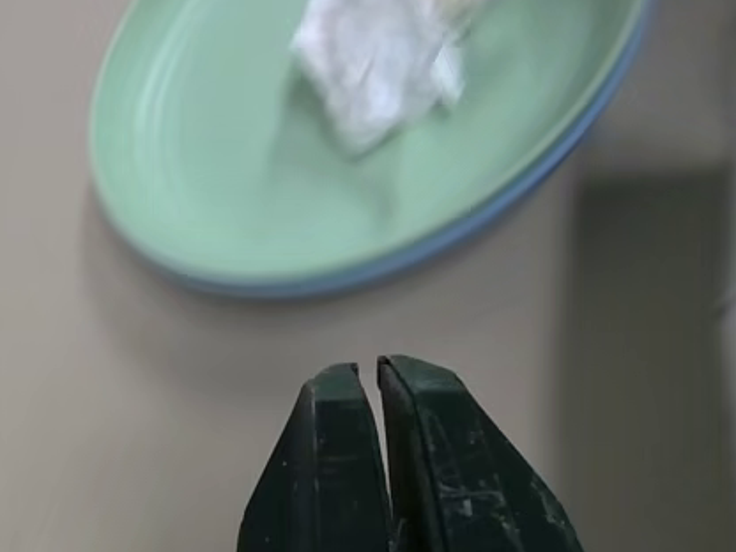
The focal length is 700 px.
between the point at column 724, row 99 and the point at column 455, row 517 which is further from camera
the point at column 724, row 99
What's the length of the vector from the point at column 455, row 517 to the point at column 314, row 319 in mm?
151 millimeters
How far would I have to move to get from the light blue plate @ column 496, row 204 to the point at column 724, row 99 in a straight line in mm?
71 millimeters
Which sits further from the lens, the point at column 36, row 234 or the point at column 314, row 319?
the point at column 36, row 234
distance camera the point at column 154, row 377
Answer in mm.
227 millimeters
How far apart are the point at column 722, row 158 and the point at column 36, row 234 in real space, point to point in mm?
246 millimeters
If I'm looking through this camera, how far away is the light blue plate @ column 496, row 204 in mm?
189 millimeters
